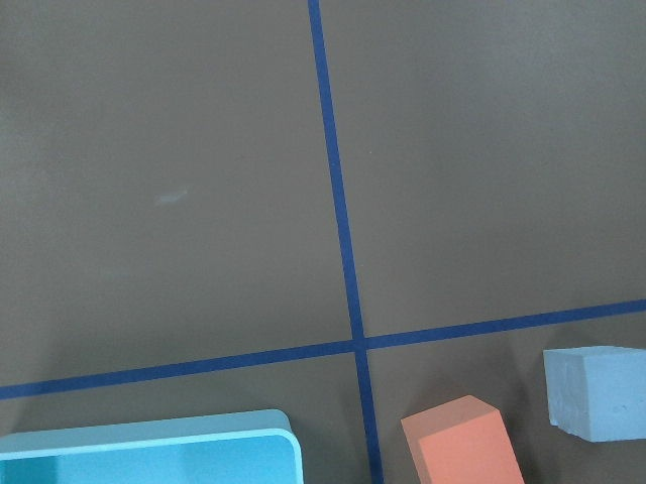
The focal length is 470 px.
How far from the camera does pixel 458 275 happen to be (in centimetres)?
40.6

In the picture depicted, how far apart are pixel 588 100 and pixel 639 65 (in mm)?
65

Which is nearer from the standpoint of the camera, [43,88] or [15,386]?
[15,386]

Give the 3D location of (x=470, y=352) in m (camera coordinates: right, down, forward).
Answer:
(0.125, 0.092, 0.398)

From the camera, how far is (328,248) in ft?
1.318

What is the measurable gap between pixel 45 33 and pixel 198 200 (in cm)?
20.3

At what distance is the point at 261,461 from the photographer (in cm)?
37.5

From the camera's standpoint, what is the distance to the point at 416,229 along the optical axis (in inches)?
16.08

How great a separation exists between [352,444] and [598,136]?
13.81 inches

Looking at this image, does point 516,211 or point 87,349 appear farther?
point 516,211

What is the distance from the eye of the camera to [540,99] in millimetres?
430

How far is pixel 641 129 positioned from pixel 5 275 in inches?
22.60

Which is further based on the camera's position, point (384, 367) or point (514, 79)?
point (514, 79)

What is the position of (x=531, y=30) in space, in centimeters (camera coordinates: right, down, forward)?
(19.6, -20.0, 43.9)

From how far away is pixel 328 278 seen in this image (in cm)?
39.8

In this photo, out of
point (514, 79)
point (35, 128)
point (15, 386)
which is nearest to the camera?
point (15, 386)

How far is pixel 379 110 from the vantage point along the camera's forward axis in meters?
0.420

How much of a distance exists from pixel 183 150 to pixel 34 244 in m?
0.145

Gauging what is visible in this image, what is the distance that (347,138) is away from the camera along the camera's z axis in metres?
0.415

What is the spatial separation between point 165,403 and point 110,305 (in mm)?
92

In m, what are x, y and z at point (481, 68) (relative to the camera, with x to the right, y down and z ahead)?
(0.146, -0.162, 0.431)

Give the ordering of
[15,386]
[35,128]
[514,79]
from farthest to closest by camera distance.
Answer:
1. [514,79]
2. [35,128]
3. [15,386]

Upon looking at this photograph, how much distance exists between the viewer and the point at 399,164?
415mm
